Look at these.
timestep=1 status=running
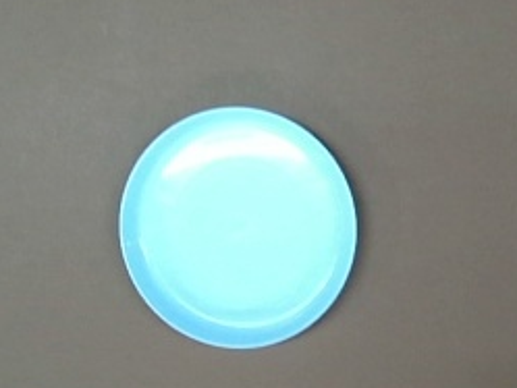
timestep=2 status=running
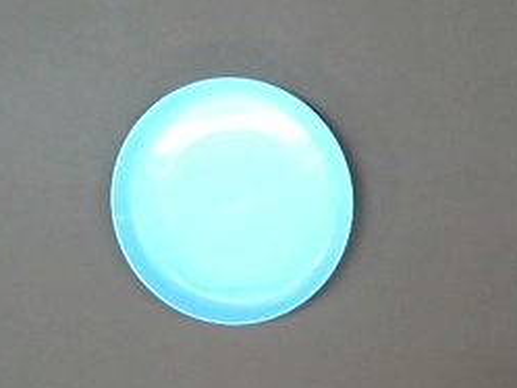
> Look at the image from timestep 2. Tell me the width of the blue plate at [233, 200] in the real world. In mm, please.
185 mm
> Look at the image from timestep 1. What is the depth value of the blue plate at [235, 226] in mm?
631 mm
